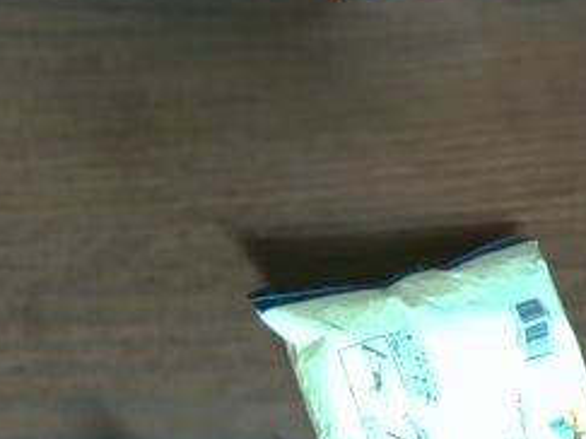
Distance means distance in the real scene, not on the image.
Q1. I want to know how far the point at (160, 42) is from the point at (548, 247).
A1. Approximately 204 millimeters.

Q2. Can you see whether the point at (435, 420) or the point at (362, 47) is farther from the camera?
A2. The point at (362, 47), I'd say.

Q3. Which one is deeper in the image, the point at (517, 276) or the point at (548, 121)?
A3. The more distant is the point at (548, 121).

Q4. Depth to the point at (160, 42), please.
A4. Its depth is about 357 millimeters.

Q5. Can you tell how far the point at (548, 247) is from the camera?
A5. The point at (548, 247) sits about 367 millimeters away.

Q6. What distance is the point at (95, 179) from the camera at?
A6. Roughly 342 millimeters.

